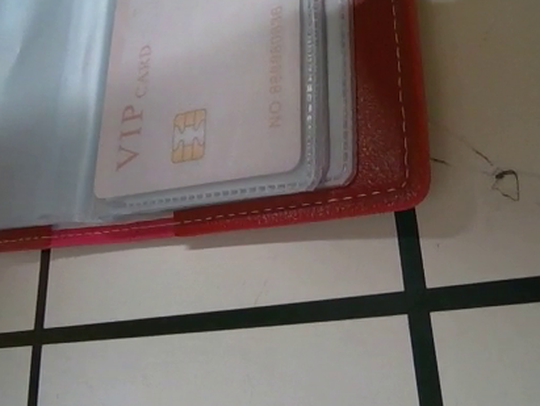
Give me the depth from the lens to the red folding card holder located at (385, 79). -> 9.5 centimetres
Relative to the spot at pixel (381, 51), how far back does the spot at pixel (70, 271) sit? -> 4.2 centimetres
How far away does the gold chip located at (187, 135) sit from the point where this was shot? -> 11.3 centimetres
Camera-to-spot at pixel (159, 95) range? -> 11.9 centimetres
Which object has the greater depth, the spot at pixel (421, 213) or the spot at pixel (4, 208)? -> the spot at pixel (4, 208)
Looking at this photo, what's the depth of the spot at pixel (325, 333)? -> 9.9 centimetres
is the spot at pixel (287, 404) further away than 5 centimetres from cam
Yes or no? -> yes
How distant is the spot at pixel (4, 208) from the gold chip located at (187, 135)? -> 6.6 centimetres
